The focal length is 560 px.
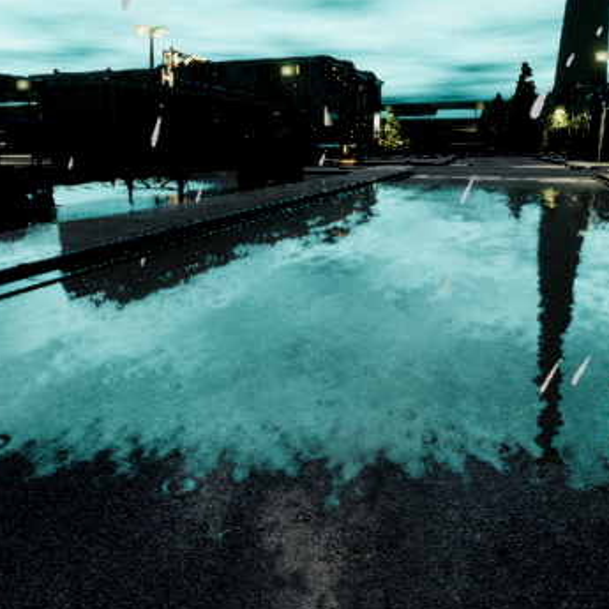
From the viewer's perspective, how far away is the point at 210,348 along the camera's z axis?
566cm

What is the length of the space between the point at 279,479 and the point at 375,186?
2445 centimetres

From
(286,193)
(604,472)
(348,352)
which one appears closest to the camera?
(604,472)

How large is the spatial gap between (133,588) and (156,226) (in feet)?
32.7

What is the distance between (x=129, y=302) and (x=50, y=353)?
1.84 meters

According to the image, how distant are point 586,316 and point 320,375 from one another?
3745 mm

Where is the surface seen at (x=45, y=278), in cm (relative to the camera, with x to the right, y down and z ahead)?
(-381, -40, 812)

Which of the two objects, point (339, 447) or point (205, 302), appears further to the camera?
point (205, 302)

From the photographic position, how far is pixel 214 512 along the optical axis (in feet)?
10.5

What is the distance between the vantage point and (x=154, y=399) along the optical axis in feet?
14.9

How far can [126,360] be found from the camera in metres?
5.30

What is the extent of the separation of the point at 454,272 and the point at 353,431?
5.61 meters

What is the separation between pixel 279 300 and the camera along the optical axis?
24.2 ft

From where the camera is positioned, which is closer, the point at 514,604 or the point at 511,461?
the point at 514,604

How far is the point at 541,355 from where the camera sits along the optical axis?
5.64 metres

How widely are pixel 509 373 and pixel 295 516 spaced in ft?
9.19

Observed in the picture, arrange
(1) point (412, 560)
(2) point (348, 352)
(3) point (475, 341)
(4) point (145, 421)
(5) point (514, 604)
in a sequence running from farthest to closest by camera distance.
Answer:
(3) point (475, 341) → (2) point (348, 352) → (4) point (145, 421) → (1) point (412, 560) → (5) point (514, 604)

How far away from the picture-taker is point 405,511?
3267 millimetres

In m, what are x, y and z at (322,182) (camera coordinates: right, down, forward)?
(0.78, -5.72, 26.00)

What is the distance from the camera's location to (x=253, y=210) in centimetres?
1512

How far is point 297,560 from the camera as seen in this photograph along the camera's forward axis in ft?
9.42

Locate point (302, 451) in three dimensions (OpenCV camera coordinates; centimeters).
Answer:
(-2, 96, 385)
